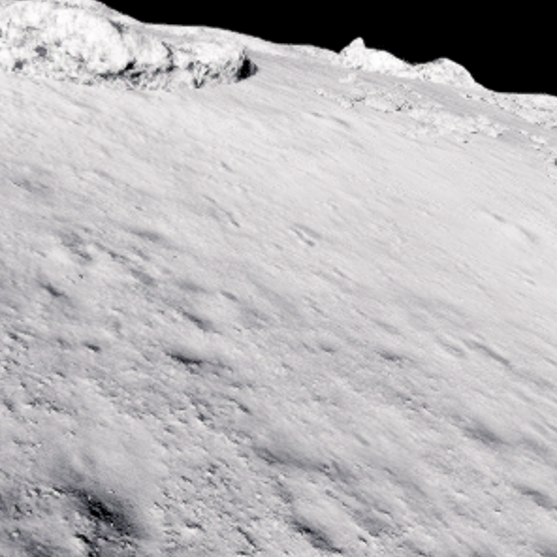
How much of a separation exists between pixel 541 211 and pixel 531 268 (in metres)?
5.07

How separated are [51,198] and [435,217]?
11.5 metres

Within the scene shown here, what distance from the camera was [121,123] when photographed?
18.9 m

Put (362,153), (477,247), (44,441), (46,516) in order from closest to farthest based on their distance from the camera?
(46,516), (44,441), (477,247), (362,153)

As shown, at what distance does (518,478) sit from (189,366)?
5.40 metres

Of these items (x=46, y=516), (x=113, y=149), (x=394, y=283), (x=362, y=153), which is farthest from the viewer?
(x=362, y=153)

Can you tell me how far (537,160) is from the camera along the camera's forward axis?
88.0ft

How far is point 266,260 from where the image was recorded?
1367 cm

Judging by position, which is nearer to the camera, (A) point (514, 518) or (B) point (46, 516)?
(B) point (46, 516)

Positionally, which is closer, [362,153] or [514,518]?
[514,518]

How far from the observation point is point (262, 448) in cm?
848

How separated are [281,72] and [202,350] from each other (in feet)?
73.0

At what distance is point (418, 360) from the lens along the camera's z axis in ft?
39.5

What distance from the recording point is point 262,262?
13.5 metres

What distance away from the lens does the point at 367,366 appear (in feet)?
36.9

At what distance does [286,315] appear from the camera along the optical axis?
11847 mm

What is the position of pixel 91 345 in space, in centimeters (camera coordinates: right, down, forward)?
(-260, 84, 915)

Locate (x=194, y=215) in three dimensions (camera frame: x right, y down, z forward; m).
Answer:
(-1.94, -1.60, 14.49)

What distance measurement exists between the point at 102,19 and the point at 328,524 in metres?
18.6

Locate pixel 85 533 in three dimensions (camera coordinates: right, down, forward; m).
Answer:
(-1.78, 2.32, 6.48)

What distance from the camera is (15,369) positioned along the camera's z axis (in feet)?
26.7

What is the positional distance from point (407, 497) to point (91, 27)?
17.9 metres

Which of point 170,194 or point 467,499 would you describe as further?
point 170,194
